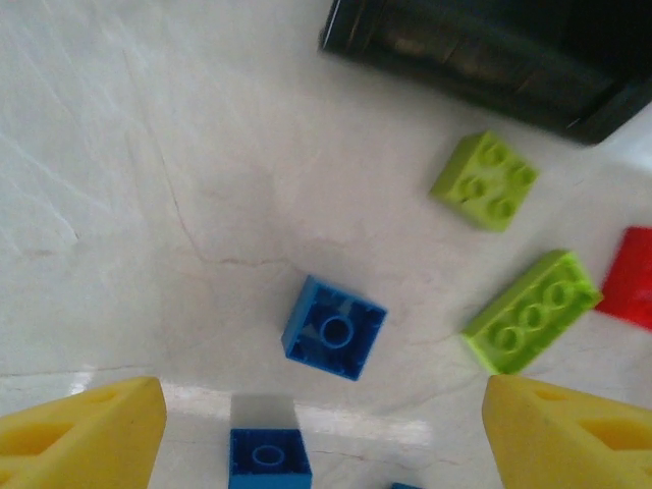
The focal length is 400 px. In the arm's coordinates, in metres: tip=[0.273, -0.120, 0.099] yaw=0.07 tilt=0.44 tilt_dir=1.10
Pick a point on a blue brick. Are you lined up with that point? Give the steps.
Blue brick: at (334, 328)
Spot straight below the gripper: (277, 311)
Error right in the image ≈ 0.022 m
Error up in the image ≈ -0.005 m
Image right, in the arm's axes = (cos(yaw), sin(yaw)) = (cos(0.07), sin(0.07)) = (0.998, 0.070)
Image up, in the arm's axes = (-sin(yaw), cos(yaw)) = (-0.070, 0.998)
Move = error right × image right + error up × image up = 0.022 × (0.998, 0.070) + (-0.005) × (-0.070, 0.998) = (0.022, -0.003) m
Goal = tip + move = (0.273, -0.120) + (0.022, -0.003) = (0.295, -0.123) m
Distance to move = √(0.022² + (-0.003)²) = 0.022 m
Lined up (within 0.02 m)? 0.022 ≥ 0.02, so no
